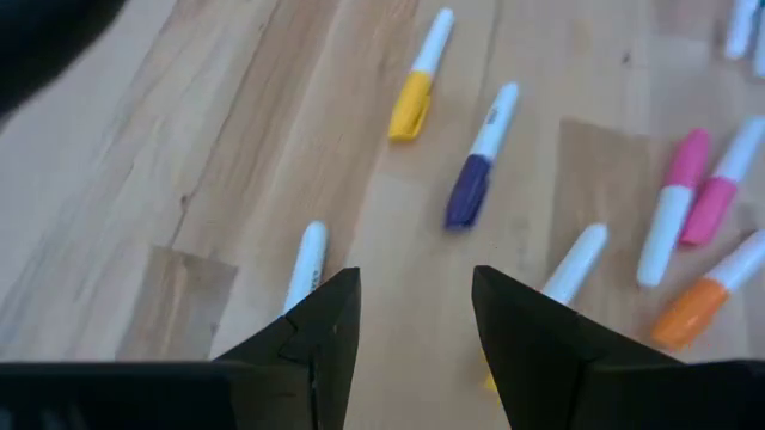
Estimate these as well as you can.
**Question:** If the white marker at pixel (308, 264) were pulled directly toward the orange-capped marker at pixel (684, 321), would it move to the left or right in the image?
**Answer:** right

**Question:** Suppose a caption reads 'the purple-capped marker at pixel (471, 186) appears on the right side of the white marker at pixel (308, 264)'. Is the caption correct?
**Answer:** yes

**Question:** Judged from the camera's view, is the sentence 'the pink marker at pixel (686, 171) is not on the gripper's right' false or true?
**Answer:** false

